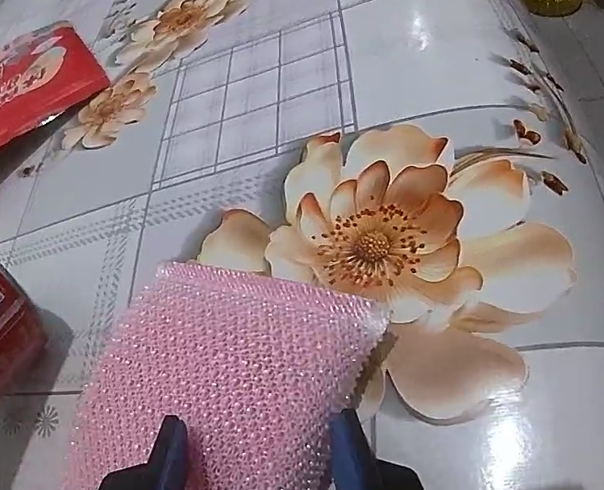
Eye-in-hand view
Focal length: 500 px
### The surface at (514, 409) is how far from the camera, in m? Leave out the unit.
0.122

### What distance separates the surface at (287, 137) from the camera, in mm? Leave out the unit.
209

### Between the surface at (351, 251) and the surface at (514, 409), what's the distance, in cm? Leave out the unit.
7.4

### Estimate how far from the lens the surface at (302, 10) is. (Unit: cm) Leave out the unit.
26.1

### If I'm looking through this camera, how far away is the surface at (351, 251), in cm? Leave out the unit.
16.7

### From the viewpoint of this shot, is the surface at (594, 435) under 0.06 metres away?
no

